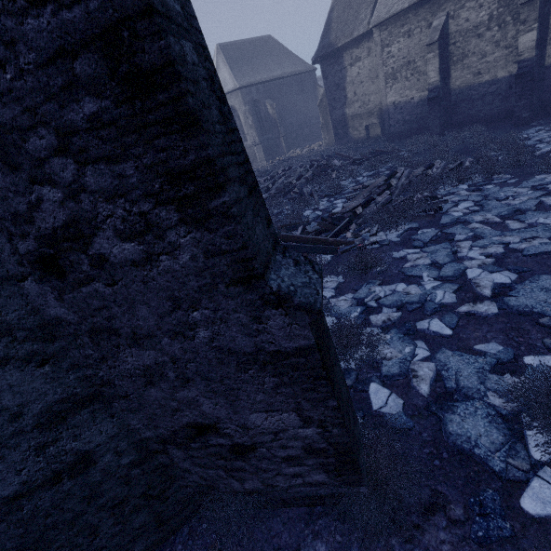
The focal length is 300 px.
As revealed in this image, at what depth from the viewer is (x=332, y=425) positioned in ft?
7.36

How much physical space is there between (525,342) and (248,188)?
4.01 meters

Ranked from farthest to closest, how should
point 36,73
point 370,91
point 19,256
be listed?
point 370,91, point 19,256, point 36,73

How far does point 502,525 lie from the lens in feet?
7.48

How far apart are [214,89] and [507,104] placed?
19.4m

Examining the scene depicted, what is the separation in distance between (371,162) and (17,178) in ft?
49.2

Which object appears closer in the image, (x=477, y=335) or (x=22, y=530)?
(x=22, y=530)

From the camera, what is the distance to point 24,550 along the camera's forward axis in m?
2.31

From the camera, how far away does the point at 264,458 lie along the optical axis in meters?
2.51

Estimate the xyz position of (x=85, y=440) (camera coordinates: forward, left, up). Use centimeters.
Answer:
(234, 147, -128)

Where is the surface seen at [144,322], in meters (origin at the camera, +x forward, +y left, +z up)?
(1.94, 0.84, -0.30)

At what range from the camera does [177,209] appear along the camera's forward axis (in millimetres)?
1589

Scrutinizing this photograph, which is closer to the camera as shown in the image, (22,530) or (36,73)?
(36,73)

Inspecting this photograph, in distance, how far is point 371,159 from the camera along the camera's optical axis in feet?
50.9

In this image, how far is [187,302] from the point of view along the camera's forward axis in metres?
1.85

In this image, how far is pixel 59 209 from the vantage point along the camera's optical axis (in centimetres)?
165

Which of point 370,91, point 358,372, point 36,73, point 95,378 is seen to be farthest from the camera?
point 370,91

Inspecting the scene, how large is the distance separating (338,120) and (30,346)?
27579 millimetres

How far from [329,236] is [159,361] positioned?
6.37 m

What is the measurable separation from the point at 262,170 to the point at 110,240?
25.3 metres

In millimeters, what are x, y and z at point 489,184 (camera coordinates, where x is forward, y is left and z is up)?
(8601, -6282, 2664)

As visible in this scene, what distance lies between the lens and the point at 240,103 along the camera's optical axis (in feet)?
98.8

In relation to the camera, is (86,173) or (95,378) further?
(95,378)
